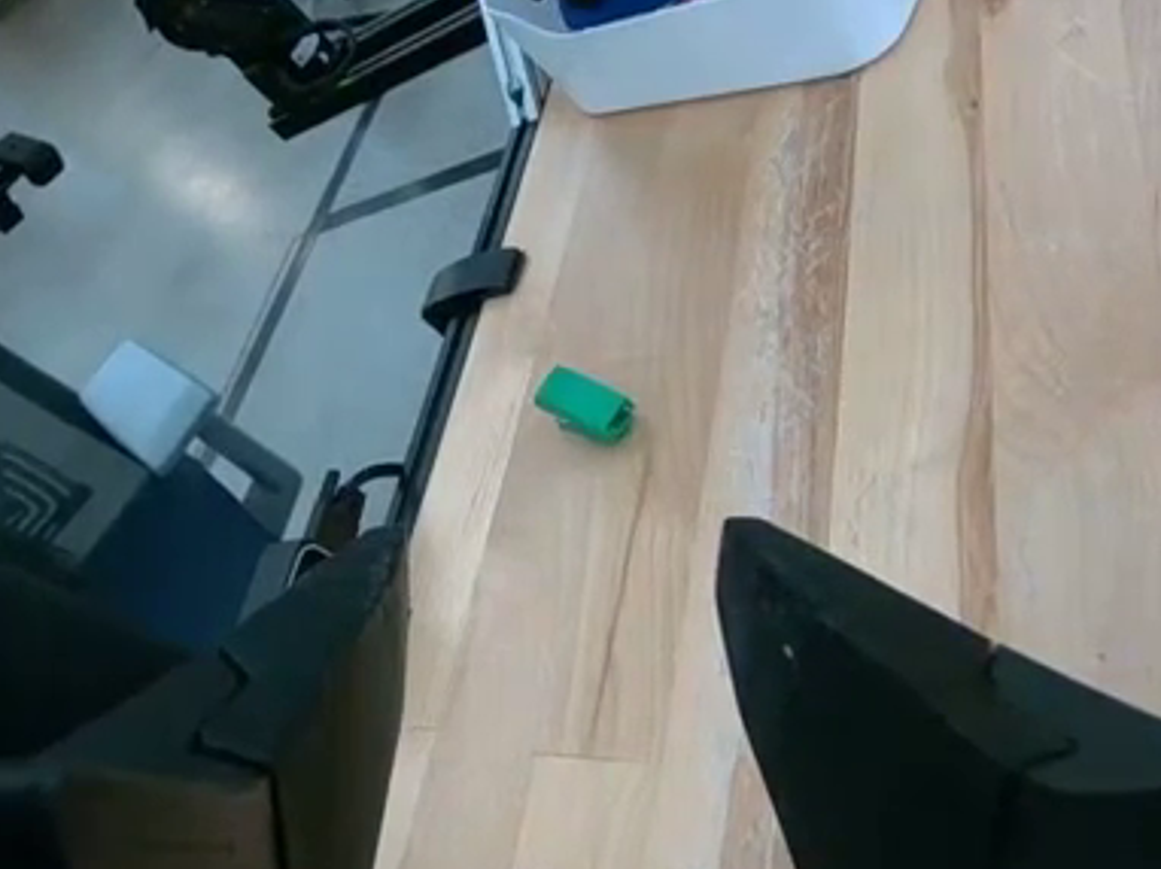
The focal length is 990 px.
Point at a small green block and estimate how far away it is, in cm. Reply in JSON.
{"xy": [594, 411], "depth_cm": 37.8}
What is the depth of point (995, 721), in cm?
6.3
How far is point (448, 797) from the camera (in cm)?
33.9
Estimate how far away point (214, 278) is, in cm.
283.0
